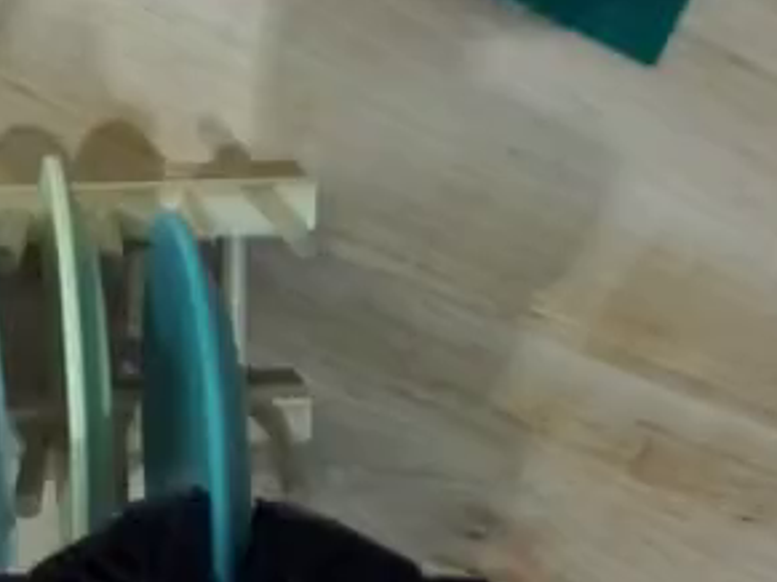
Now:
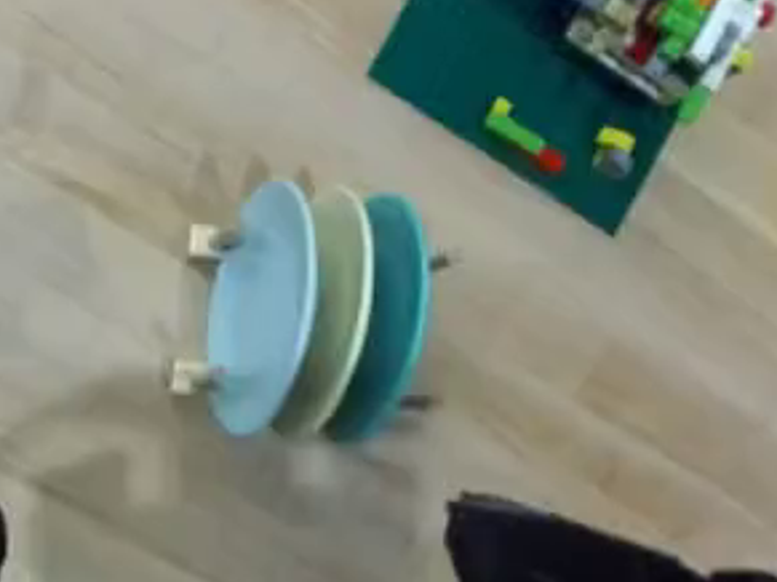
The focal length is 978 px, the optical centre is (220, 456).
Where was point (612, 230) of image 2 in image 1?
[652, 57]
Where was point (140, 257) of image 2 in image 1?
out of view
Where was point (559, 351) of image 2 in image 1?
[555, 278]
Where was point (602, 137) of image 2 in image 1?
out of view
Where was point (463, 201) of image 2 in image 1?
[367, 50]
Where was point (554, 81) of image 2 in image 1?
out of view
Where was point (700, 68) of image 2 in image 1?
out of view
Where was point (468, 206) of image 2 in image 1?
[378, 58]
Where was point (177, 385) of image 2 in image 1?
out of view
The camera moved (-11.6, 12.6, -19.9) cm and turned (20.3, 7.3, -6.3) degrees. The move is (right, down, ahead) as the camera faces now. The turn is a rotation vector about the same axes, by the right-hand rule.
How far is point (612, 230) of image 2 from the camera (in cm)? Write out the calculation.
Match in image 1: (652, 57)
Lens distortion: small
With the camera's turn undone = (652, 57) rotated by (-20.3, -7.3, 6.3) degrees = (505, 469)
Parallax in y = 469 - 230 = 239 px
Pixels from centre = 469 - 456 = 13 px
Depth = (focal length · move down - pixels from centre · move ahead) / parallax = (978 · 12.6 - 13 · (-19.9)) / 239 = (12322.8 - (-258.7)) / 239 = 12581.5 / 239 = 52.6 cm
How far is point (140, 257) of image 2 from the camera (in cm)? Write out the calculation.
Match in image 1: out of view, so can't triangulate
Depth ≈ 48.8 cm
